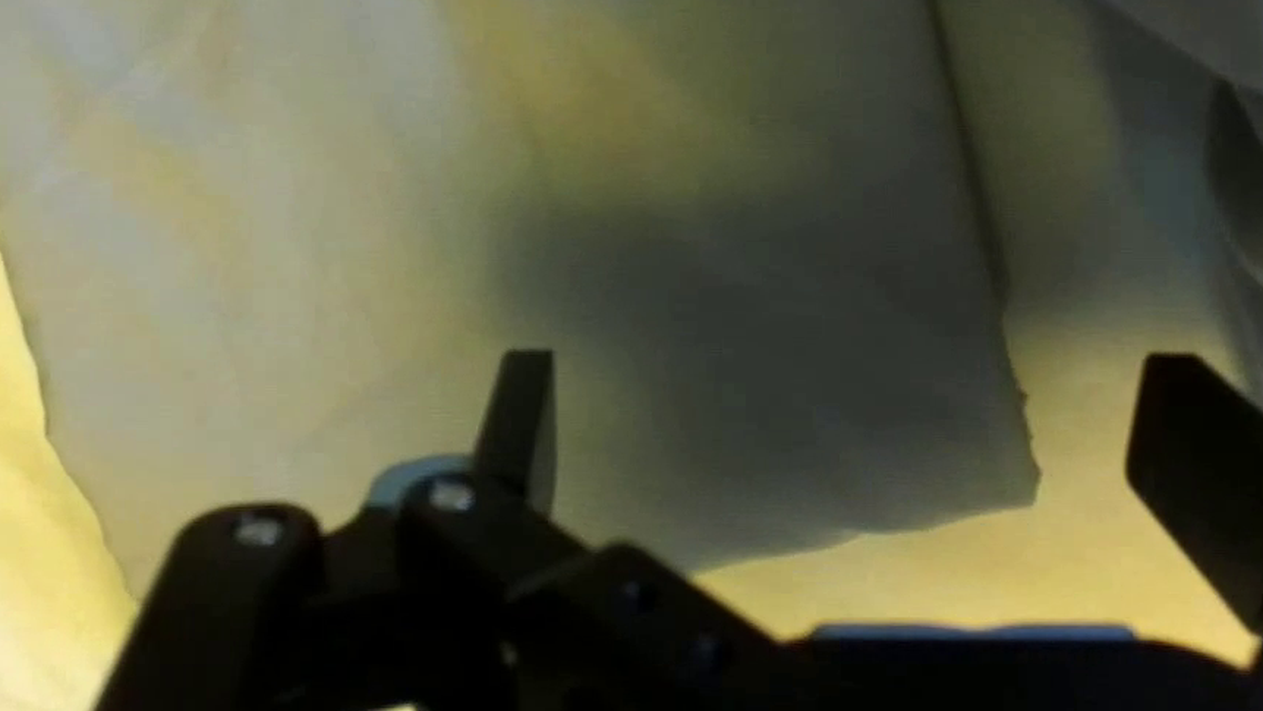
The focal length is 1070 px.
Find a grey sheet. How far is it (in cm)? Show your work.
Position in the image: (449, 59)
Edges: (7, 267), (943, 75)
Size in pixels = sqrt((943 - 7)^2 + (267 - 75)^2) = 955 px
Actual size ≈ 21.8 cm
Depth = focal length * actual size / size in pixels = 1070 * 21.8 / 955 = 24.4 cm
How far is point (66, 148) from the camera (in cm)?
25.1
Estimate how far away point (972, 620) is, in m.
0.229
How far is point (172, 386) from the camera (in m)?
0.255
